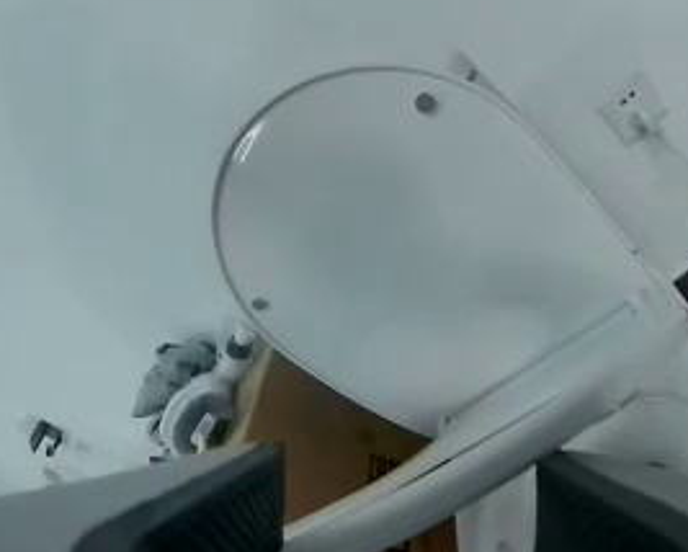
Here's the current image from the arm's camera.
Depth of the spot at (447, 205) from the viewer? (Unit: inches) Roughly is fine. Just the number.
12
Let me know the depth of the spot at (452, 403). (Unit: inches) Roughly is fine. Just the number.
18
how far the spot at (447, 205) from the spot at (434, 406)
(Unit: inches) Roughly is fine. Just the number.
11
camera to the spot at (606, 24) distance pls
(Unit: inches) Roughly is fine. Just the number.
15
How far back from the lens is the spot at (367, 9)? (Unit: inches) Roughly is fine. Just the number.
17
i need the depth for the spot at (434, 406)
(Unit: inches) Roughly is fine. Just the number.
19
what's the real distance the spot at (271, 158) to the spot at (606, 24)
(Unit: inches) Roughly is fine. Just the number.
18
